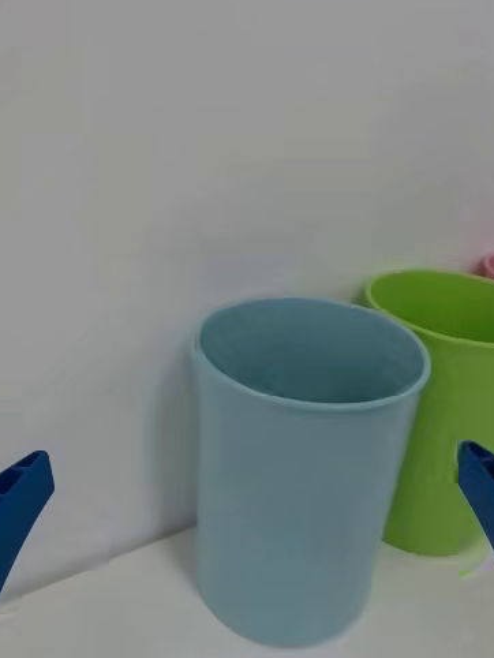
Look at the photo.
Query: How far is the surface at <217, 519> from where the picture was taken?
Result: 378 millimeters
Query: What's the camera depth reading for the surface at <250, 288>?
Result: 436 millimeters
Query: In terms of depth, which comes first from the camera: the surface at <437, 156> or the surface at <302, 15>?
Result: The surface at <302, 15>
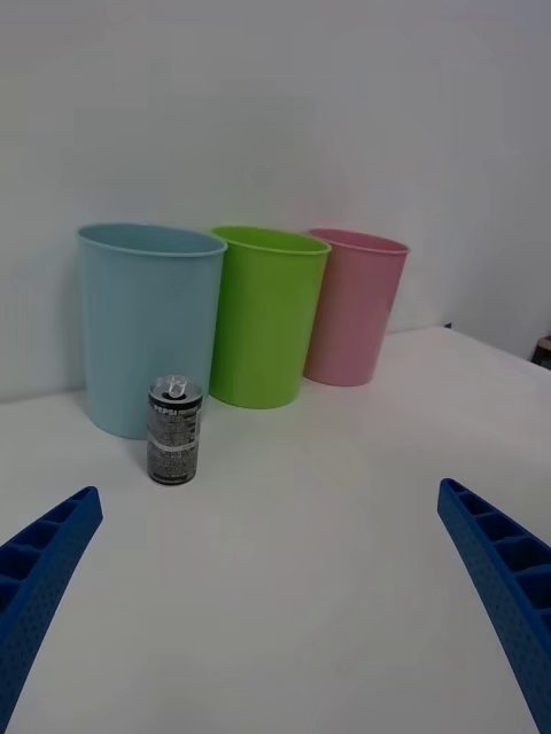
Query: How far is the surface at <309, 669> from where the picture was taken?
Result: 304 millimeters
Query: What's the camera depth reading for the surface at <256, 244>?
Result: 676 millimeters
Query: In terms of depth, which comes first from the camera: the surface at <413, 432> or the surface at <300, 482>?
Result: The surface at <300, 482>
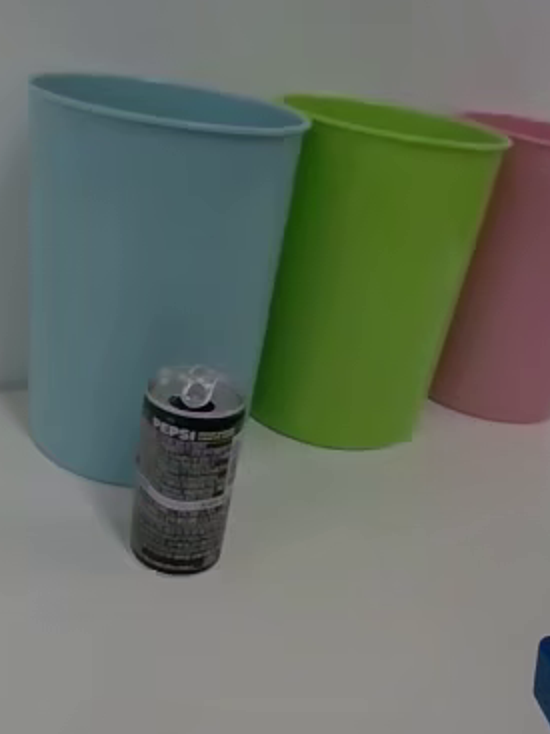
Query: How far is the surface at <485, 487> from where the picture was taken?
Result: 564 millimeters
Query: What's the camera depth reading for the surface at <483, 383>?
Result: 659 millimeters
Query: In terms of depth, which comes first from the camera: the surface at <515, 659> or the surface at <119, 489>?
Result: The surface at <515, 659>
